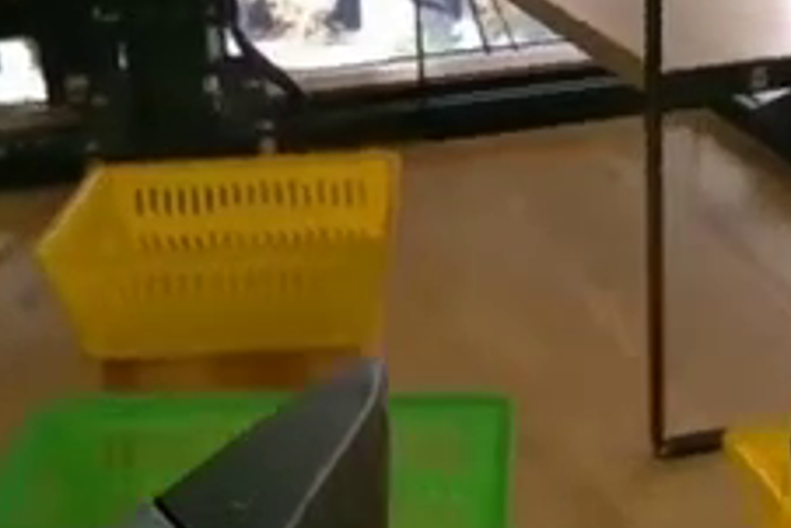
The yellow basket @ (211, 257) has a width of 0.146 m.
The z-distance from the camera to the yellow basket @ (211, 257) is 0.488 m.
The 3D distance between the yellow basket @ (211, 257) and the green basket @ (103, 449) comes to 0.130 m.
